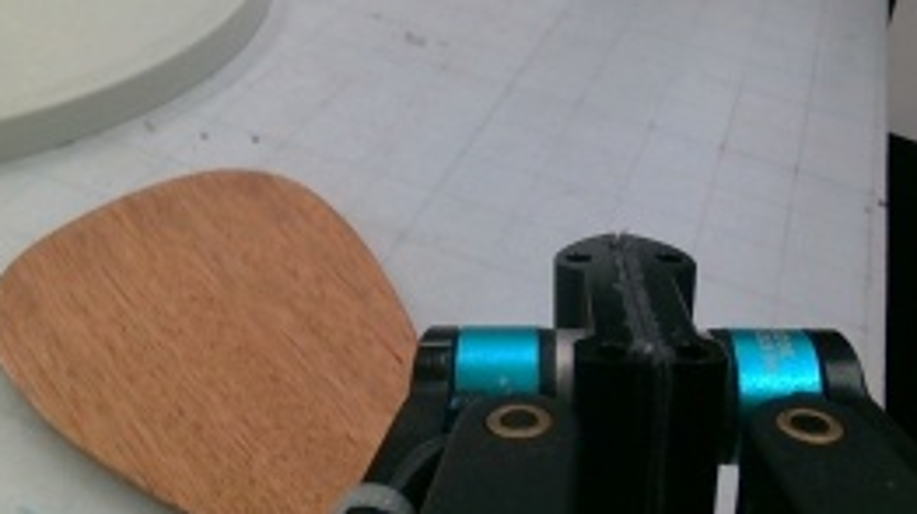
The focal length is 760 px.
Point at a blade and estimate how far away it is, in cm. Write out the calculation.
Position in the image: (204, 319)
Endpoints: (100, 460), (342, 218)
Size in pixels = sqrt((342 - 100)^2 + (460 - 218)^2) = 342 px
Physical size: about 7.4 cm
Distance from the camera = focal length * physical size / size in pixels = 760 * 7.4 / 342 = 16.4 cm
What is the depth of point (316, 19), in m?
0.27
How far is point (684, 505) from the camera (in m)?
0.08
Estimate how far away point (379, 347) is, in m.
0.16
